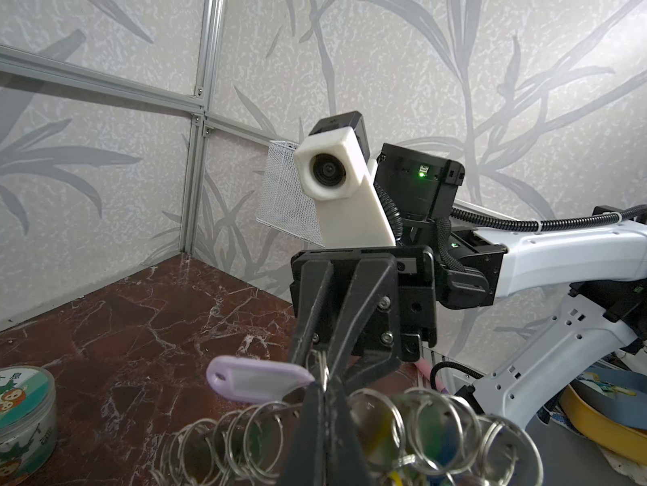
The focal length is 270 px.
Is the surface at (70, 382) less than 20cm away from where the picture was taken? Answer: no
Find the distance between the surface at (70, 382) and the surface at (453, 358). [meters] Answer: 0.796m
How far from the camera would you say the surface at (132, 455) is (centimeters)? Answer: 35.3cm
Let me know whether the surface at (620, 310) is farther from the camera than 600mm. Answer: no
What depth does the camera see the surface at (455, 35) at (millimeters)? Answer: 552mm
